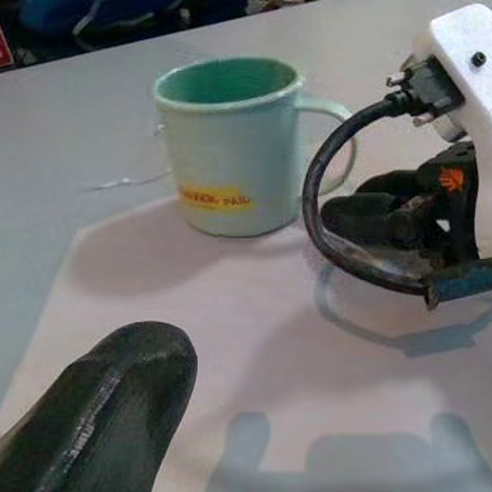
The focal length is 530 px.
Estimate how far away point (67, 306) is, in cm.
26.3
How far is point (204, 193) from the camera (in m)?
0.291
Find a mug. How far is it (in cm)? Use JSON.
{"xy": [228, 110], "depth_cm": 26.1}
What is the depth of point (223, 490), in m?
0.188
